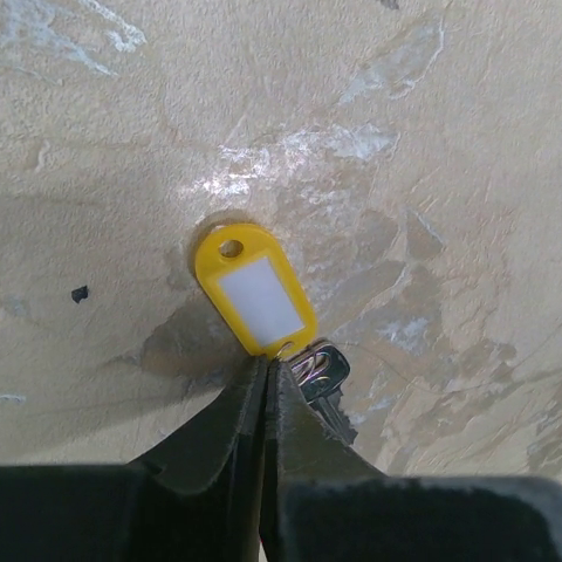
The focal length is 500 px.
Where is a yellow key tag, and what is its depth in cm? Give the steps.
Position in the image: (247, 278)
Endpoints: (220, 312), (291, 269)
Span in pixels = sqrt((291 - 220)^2 + (312 - 269)^2) = 83 px
Physical span: about 2.2 cm
Depth = focal length * physical span / span in pixels = 500 * 2.2 / 83 = 13.3 cm
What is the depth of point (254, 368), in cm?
13.0
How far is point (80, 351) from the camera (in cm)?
12.3
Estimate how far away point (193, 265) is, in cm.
12.5
